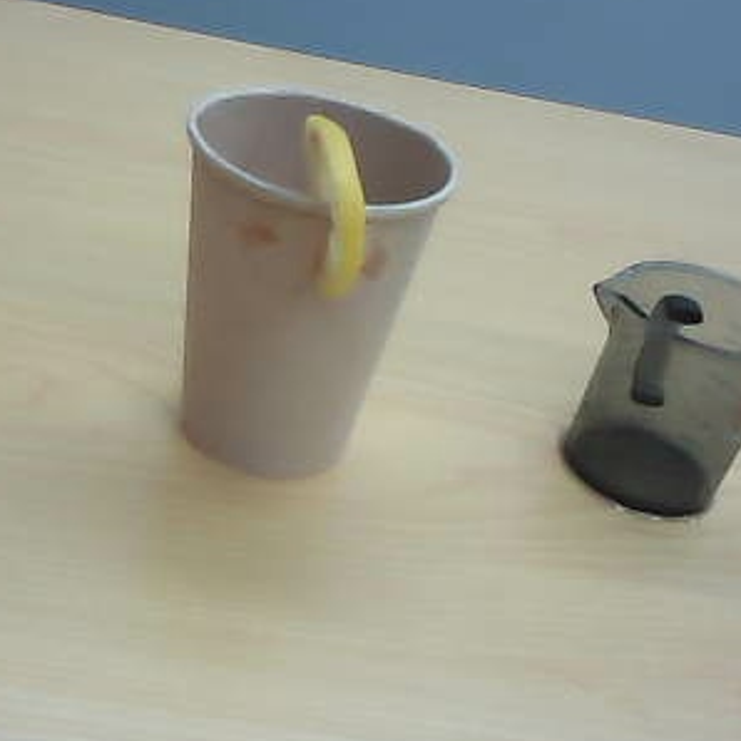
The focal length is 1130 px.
The width across the cup at [282, 356] works out to 6 centimetres.
Seen from the camera, the cup at [282, 356] lies at a depth of 30 centimetres.
The real-world length of the cup at [282, 356] comes to approximately 11 centimetres.
